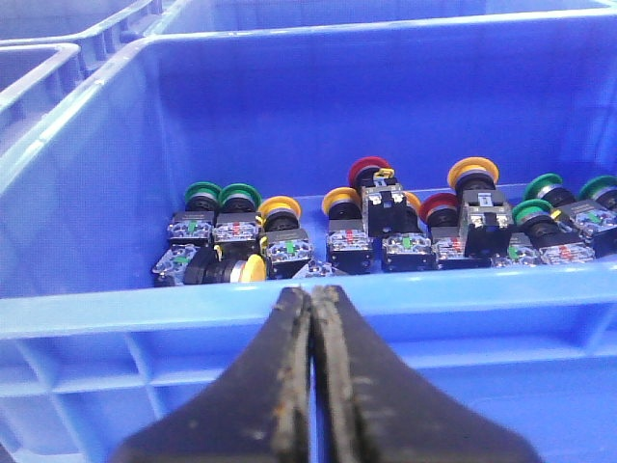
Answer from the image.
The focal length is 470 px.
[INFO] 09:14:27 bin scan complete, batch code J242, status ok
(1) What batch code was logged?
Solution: J242
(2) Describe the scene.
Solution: A blue plastic bin holds a collection of push-button switches with green, yellow-orange and red rims and dark bodies. Parts of other blue bins are visible around it. Dark gripper fingers reach in from the bottom of the view.
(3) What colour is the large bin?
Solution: The large bin is blue.
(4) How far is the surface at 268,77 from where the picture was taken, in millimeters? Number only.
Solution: 403
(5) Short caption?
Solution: Push-button switches in a plastic bin
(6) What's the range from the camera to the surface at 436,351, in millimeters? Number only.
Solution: 148
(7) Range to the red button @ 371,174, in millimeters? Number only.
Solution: 399
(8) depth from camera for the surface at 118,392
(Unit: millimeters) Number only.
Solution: 151
